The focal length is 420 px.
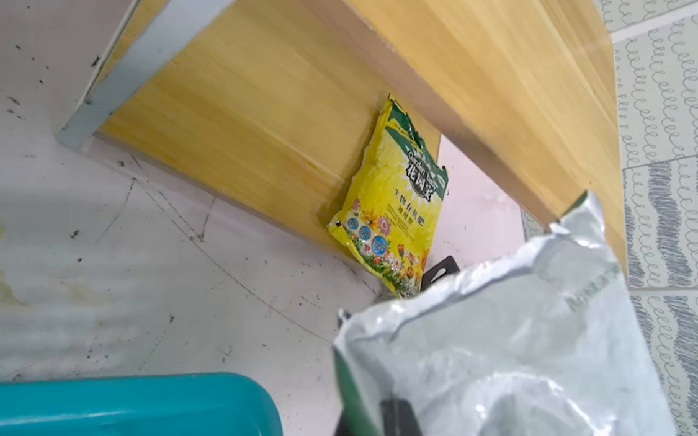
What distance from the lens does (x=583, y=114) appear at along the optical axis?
0.248 meters

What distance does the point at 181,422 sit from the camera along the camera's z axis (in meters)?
0.211

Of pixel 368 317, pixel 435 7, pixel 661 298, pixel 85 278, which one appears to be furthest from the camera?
pixel 661 298

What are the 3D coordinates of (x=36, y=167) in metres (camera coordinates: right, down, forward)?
(-0.170, -0.027, 0.240)

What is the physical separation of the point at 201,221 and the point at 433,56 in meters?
0.212

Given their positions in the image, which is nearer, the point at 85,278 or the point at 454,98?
the point at 454,98

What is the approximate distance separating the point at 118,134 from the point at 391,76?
0.173 meters

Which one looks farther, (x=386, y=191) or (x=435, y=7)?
(x=386, y=191)

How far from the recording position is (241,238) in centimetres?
31.8

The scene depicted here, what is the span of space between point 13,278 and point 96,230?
0.140 ft

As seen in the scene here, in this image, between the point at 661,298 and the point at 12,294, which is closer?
the point at 12,294

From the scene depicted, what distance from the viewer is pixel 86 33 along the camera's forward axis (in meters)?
0.261

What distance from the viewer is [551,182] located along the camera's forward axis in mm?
199

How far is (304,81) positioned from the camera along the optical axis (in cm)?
32.6

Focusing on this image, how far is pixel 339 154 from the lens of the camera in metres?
0.344

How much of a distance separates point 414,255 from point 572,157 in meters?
0.162

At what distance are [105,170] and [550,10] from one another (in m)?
0.280

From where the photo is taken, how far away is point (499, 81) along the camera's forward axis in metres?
0.174

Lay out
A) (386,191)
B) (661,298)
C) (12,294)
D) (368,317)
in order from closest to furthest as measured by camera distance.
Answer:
(368,317)
(12,294)
(386,191)
(661,298)

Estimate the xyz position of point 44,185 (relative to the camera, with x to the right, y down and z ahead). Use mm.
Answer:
(-167, -18, 242)

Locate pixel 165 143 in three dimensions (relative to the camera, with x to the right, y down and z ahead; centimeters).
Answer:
(-10.7, -4.2, 25.2)

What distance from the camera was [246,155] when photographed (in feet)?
0.939

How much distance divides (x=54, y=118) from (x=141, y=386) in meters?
0.164
